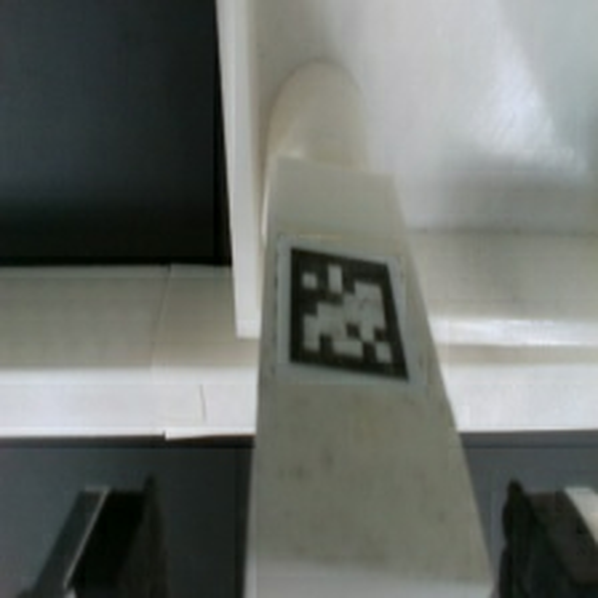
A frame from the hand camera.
1. depth of pixel 6,343
Tell me briefly.
0.14 metres, roughly.
2. Estimate the camera's range to pixel 33,89. Tell me briefly.
Estimated at 0.13 metres.
3. Less than 0.18 metres between the lens and pixel 36,385? (Y/N)
Y
4. What is the depth value of pixel 97,351? Tell me briefly.
Maybe 0.14 metres.
5. Depth of pixel 505,153 from the viewer? Tell me briefly.
About 0.14 metres.
6. depth of pixel 28,319
Tell me briefly.
Somewhere near 0.15 metres.
7. I want to know how far pixel 543,92 is from the camera. Tell me briefly.
I'd say 0.13 metres.
8. How long would a straight line from pixel 33,89 to pixel 28,319 be? Tell me briefly.
It comes to 0.05 metres.
